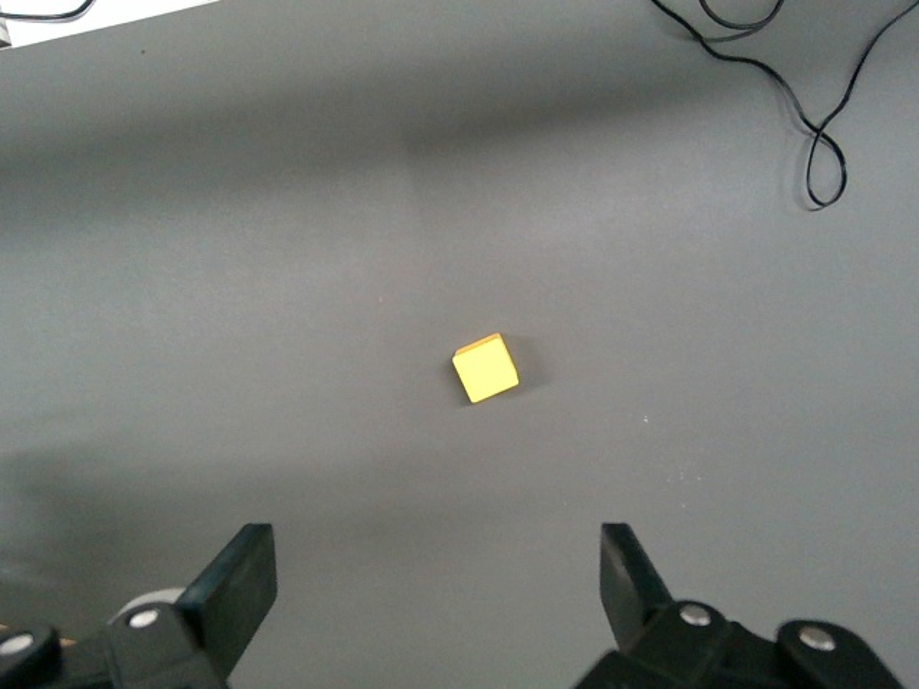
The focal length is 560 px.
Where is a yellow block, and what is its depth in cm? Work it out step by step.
Location: (483, 362)
Opposite edges: (474, 343), (496, 392)
Apparent size = √((496 − 474)² + (392 − 343)²) = 54 px
Physical size ≈ 5.2 cm
Depth = focal length × physical size ÷ apparent size = 560 × 5.2 ÷ 54 = 53.9 cm
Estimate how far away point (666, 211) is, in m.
0.566
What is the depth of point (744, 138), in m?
0.553
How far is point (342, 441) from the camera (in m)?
0.616
